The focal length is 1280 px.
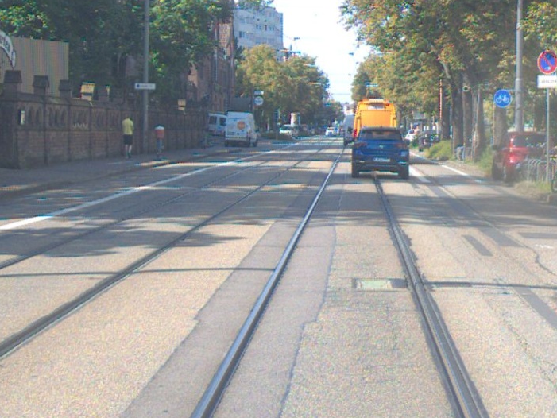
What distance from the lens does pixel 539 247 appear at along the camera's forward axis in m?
17.5

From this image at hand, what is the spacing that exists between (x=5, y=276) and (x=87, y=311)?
2.86 m

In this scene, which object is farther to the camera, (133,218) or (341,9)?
(341,9)

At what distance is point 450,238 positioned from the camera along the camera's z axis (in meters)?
18.5

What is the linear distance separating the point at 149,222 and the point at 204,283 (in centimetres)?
846

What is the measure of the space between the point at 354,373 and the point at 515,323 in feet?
8.73

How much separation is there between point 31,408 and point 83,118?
4292 cm

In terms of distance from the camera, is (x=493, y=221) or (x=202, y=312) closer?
(x=202, y=312)

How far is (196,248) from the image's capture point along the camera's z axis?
653 inches

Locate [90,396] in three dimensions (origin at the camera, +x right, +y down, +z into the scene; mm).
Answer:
(-1070, 1018, 7531)

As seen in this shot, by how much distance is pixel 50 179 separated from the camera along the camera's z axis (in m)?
37.3

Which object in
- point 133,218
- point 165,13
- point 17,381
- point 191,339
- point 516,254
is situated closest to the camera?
point 17,381

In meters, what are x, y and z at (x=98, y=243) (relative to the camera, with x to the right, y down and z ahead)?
(-2.39, 0.43, 17.36)

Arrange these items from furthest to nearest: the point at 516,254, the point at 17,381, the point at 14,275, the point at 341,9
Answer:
the point at 341,9
the point at 516,254
the point at 14,275
the point at 17,381

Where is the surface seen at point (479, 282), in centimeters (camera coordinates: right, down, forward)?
(206, 72, 1313)

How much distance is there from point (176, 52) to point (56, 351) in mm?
59676

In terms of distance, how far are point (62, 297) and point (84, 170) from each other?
31.2 metres

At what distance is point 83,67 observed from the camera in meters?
62.0

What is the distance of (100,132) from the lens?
172 ft

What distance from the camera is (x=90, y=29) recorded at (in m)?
60.2

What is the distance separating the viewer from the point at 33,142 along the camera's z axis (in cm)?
4237

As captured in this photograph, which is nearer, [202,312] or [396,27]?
[202,312]

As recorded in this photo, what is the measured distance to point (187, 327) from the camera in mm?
10063
